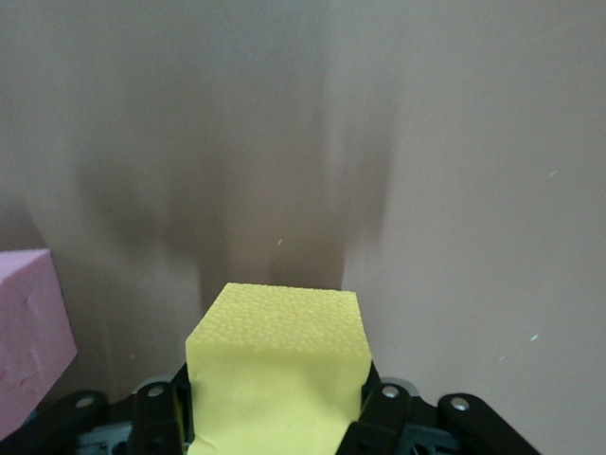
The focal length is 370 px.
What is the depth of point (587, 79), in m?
0.172
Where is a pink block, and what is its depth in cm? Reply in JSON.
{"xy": [36, 340], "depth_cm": 16.3}
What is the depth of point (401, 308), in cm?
20.1
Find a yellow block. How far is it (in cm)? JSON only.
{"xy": [278, 355], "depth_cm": 11.6}
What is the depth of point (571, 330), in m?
0.216
